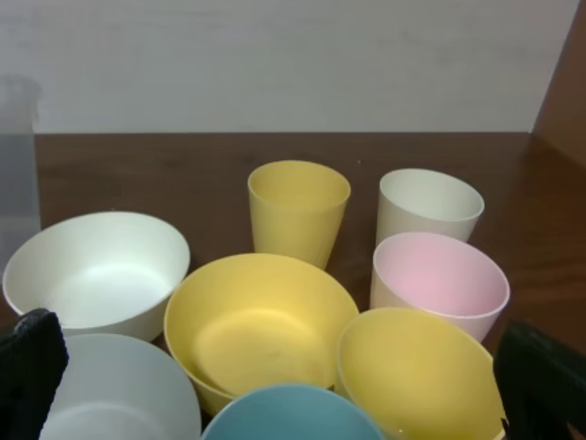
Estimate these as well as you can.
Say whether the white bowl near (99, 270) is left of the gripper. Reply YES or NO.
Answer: YES
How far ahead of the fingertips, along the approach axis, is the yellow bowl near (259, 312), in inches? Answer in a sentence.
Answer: Along the tool axis, the yellow bowl near (259, 312) sits beyond the tool tip by 7.6 inches.
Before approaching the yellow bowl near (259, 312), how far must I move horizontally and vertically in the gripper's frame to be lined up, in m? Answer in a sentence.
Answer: To line the gripper up with the yellow bowl near (259, 312) in its own frame, it should move 0.011 metres to the left and 0.151 metres down.
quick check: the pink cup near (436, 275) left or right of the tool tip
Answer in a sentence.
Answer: With respect to the fingers, the pink cup near (436, 275) is located on the right.
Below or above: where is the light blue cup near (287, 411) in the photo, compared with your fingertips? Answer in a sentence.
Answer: In the photo, the light blue cup near (287, 411) is below the fingertips.
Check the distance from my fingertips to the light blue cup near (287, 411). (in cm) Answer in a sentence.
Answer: The distance from the fingertips to the light blue cup near (287, 411) is 11.6 centimetres.
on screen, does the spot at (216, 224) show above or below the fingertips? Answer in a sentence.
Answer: The spot at (216, 224) appears above the fingertips in the photo.
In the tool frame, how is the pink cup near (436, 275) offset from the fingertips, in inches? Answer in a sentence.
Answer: Measured from the fingertips in gripper coordinates, the pink cup near (436, 275) lies 4.3 inches to the right, 4.3 inches down and 7.2 inches forward.
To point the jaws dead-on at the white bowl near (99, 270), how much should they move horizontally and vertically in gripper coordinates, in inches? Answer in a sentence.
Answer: In the gripper frame, pointing the fingers straight at the white bowl near (99, 270) calls for a shift of 5.5 inches to the left and 5.4 inches down.
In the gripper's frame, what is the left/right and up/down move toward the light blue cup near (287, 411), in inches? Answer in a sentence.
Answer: In gripper coordinates, pointing the fingers straight at the light blue cup near (287, 411) calls for a shift of 0.2 inches to the right and 3.8 inches down.
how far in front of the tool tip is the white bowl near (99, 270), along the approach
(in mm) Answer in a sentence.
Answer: Along where the gripper points, the separation between its tips and the white bowl near (99, 270) is 224 millimetres.
